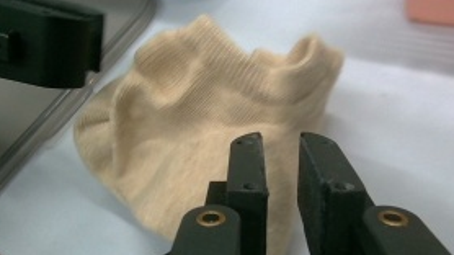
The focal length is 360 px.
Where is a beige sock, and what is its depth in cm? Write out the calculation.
Location: (201, 93)
Endpoints: (166, 236), (225, 35)
Span in the image = sqrt((225 - 166)**2 + (236 - 35)**2) = 209 px
Real span ~ 6.6 cm
Distance = focal length * real span / span in the image = 360 * 6.6 / 209 = 11.4 cm
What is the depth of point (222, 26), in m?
0.22
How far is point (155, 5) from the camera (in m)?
0.26
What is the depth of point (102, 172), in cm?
13.3
